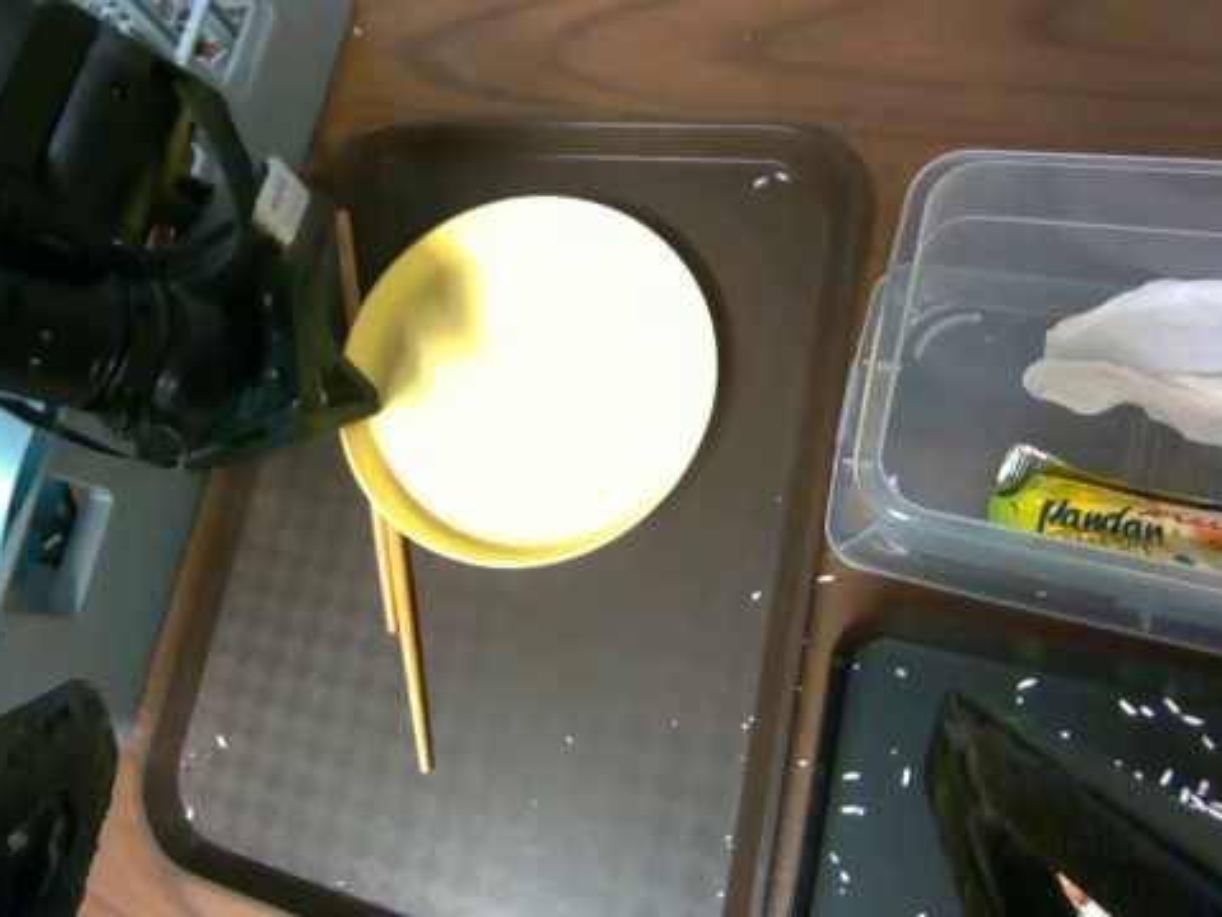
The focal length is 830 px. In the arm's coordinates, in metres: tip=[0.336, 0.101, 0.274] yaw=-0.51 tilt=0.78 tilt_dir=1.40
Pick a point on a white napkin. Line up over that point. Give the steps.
White napkin: at (1205, 352)
Spot straight below the gripper: (715, 721)
Gap right in the image ≈ 0.186 m
Gap up in the image ≈ 0.129 m
Image right, in the arm's axes = (cos(yaw), sin(yaw)) = (cos(-0.51), sin(-0.51)) = (0.873, -0.488)
Image up, in the arm's axes = (-sin(yaw), cos(yaw)) = (0.488, 0.873)
Move = gap right · image right + gap up · image up = 0.186 · (0.873, -0.488) + 0.129 · (0.488, 0.873) = (0.225, 0.022) m
Goal = tip + move = (0.336, 0.101) + (0.225, 0.022) = (0.561, 0.123) m
Distance to move = √(0.225² + 0.022²) = 0.226 m
Lined up before the move (within 0.02 m)? 0.226 ≥ 0.02, so no
